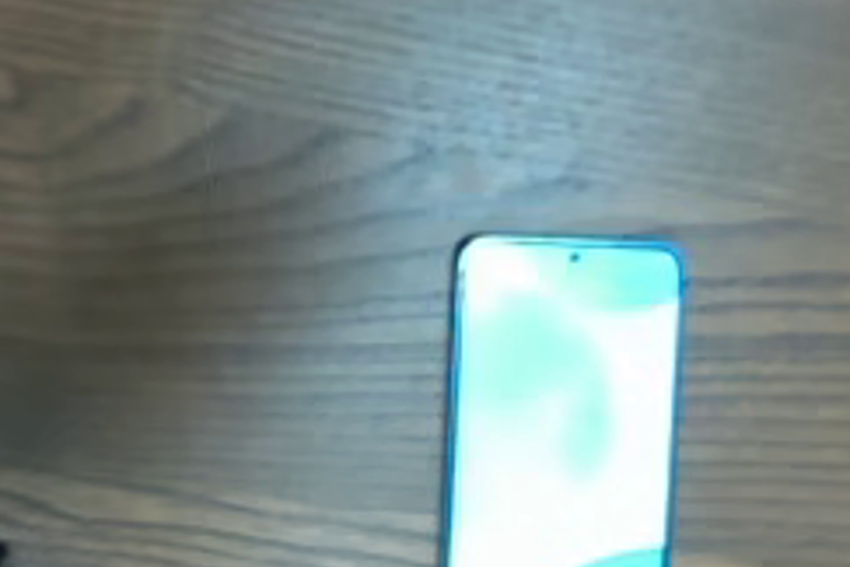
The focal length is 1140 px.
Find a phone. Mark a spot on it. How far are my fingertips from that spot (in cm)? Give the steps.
Where the fingertips would meet: pixel (419, 555), depth ≈ 9.5 cm
Phone: pixel (564, 449), depth ≈ 36.9 cm
Forward = object depth − fingertip depth = 36.9 − 9.5 = 27.4 cm
Right of the fingertips ≈ 4.5 cm
Down from the fingertips ≈ 6.3 cm
Distance = √(forward² + right² + down²) = √(27.4² + 4.5² + 6.3²) = 28.5 cm
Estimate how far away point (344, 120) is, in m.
0.36
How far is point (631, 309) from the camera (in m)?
0.37
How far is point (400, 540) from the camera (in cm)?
37.1
